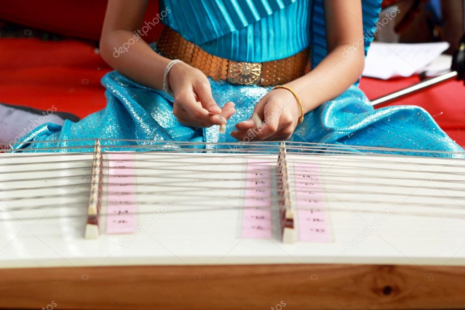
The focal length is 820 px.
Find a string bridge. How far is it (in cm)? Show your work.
Position in the image: (284, 197)
Edge pixels: (281, 142), (288, 242)
Size in the image = sqrt((288 - 281)^2 + (242 - 142)^2) = 100 px
True size ≈ 13.5 cm
Distance = focal length * true size / size in the image = 820 * 13.5 / 100 = 110.7 cm
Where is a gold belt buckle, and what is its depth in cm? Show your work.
Position in the image: (244, 73)
Edge pixels: (227, 72), (261, 73)
Size in the image = sqrt((261 - 227)^2 + (73 - 72)^2) = 34 px
True size ≈ 6.1 cm
Distance = focal length * true size / size in the image = 820 * 6.1 / 34 = 147.1 cm
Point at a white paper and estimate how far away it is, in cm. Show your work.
Position in the image: (400, 58)
Edge pixels: (365, 65), (447, 47)
Size in the image = sqrt((447 - 365)^2 + (65 - 47)^2) = 84 px
True size ≈ 22.5 cm
Distance = focal length * true size / size in the image = 820 * 22.5 / 84 = 219.6 cm
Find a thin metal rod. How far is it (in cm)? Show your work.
Position in the image: (415, 87)
Edge pixels: (372, 103), (457, 73)
Size in the image = sqrt((457 - 372)^2 + (103 - 73)^2) = 90 px
True size ≈ 19.8 cm
Distance = focal length * true size / size in the image = 820 * 19.8 / 90 = 180.4 cm
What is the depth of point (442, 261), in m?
1.049
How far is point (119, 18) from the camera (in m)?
1.567
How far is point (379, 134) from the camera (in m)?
1.407
